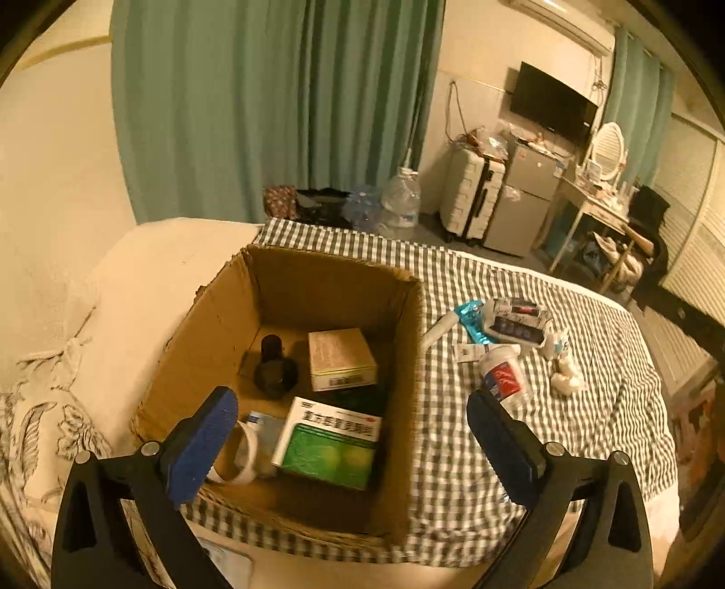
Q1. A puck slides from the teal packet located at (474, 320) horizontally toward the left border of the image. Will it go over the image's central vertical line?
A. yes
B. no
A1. A. yes

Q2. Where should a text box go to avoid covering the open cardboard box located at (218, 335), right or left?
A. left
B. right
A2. B. right

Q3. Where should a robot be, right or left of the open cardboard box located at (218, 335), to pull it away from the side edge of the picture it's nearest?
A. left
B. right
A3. B. right

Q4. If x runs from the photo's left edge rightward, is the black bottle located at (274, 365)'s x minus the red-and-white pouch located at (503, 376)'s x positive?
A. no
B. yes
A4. A. no

